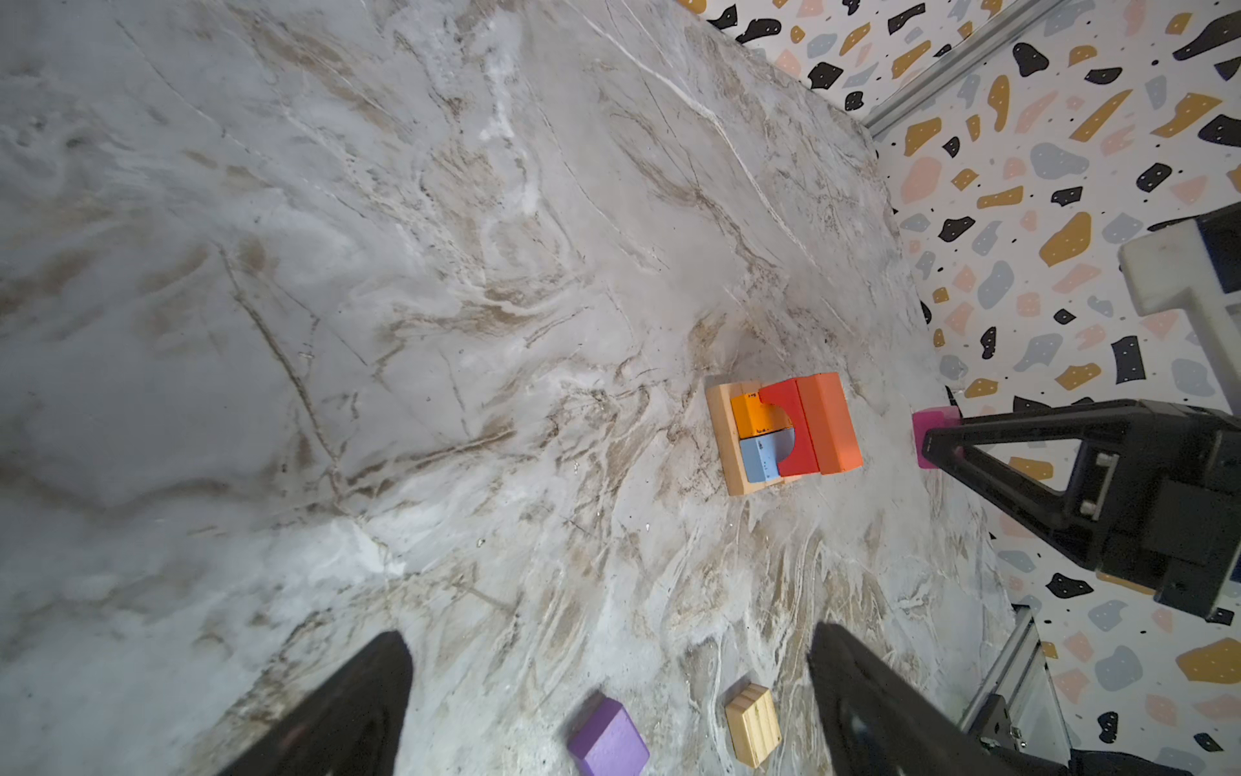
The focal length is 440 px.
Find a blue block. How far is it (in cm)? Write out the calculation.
Position in the image: (769, 448)
Edge pixels: (743, 463), (790, 451)
Apparent size = √((790 − 743)² + (463 − 451)²) = 49 px
Real size ≈ 3.2 cm
Depth = focal length × real size / apparent size = 440 × 3.2 / 49 = 28.7 cm
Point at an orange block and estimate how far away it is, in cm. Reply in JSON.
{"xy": [834, 438], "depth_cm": 27.4}
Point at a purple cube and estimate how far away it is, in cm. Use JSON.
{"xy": [609, 750], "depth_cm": 20.9}
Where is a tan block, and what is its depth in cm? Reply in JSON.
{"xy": [752, 709], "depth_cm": 26.9}
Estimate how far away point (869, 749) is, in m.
0.075
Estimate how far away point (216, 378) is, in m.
0.167
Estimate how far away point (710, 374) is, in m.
0.335
